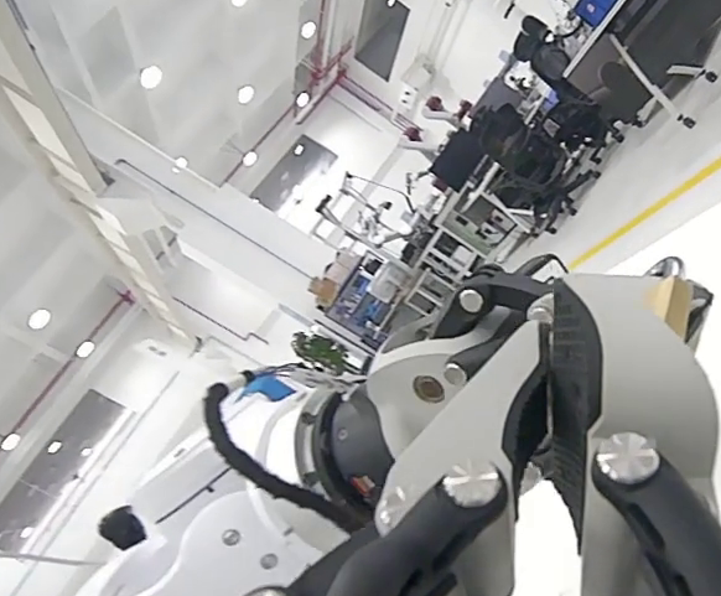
is the camera less than 4.5 metres away from the spot at pixel (77, 312)

No

is the camera less than 10 metres away from the spot at pixel (651, 112)

Yes

is the camera less than 3.8 metres away from the spot at pixel (156, 133)

No

is the camera less than 3 metres away from the spot at pixel (86, 249)

No

